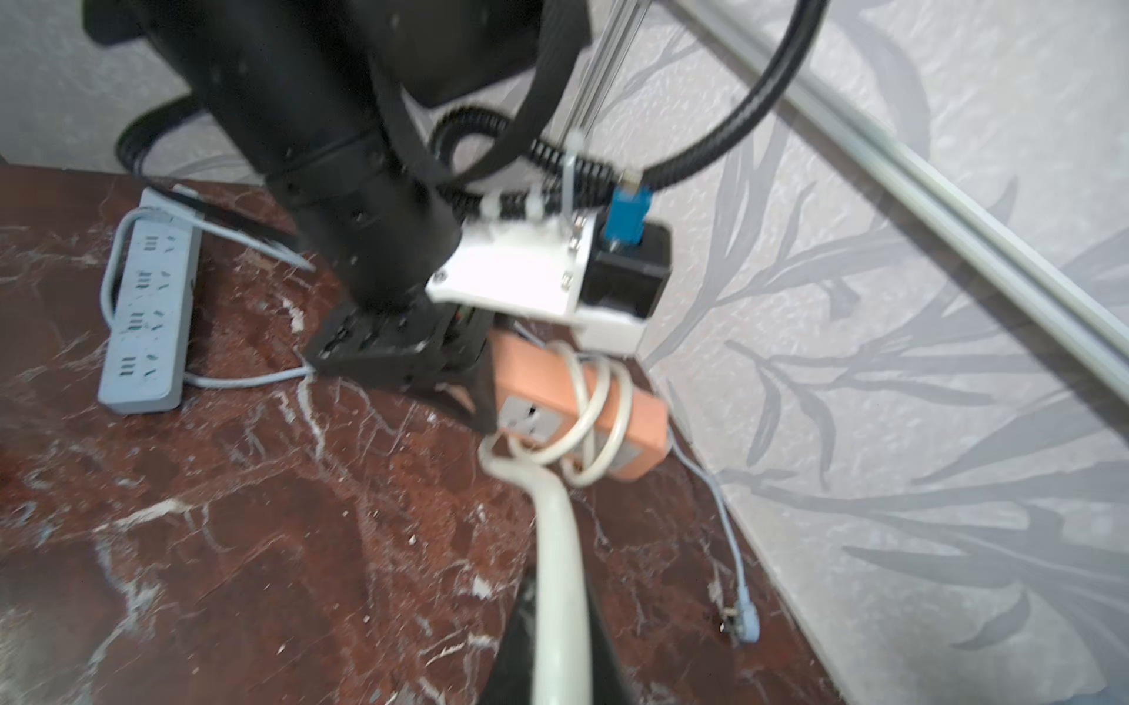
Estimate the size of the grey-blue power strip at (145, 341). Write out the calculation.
True size: about 18.5 cm
Endpoints: (137, 413), (161, 221)
Apparent size = sqrt((161 - 137)^2 + (413 - 221)^2) = 193 px
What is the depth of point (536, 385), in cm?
21.8
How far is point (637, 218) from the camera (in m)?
0.142
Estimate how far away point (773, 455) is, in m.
0.552
